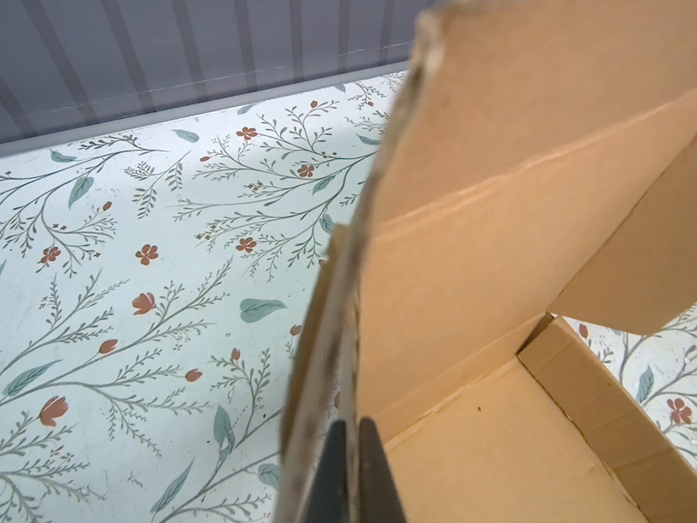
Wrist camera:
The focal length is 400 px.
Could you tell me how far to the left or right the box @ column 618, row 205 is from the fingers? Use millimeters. The lateral offset of the box @ column 618, row 205 from the gripper fingertips is 103 mm to the right.
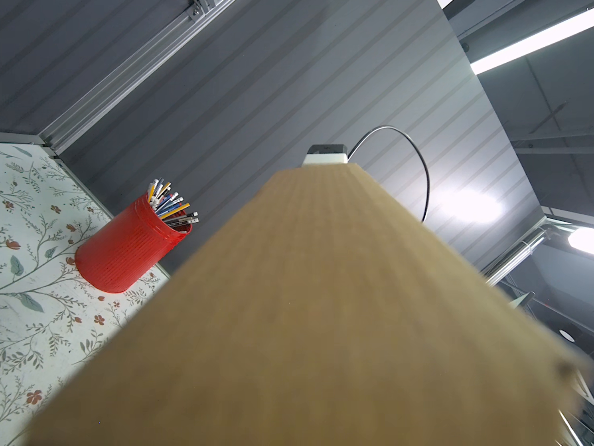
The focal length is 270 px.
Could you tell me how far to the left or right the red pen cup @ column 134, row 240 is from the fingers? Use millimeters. The lateral offset of the red pen cup @ column 134, row 240 from the gripper fingertips is 280 mm to the left.
